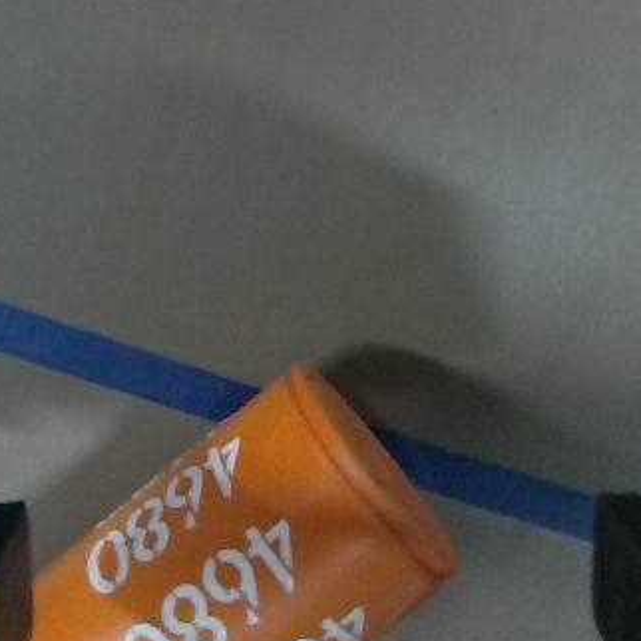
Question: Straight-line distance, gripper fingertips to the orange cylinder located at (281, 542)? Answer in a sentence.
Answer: The orange cylinder located at (281, 542) lies roughly 11 mm from the fingertips.

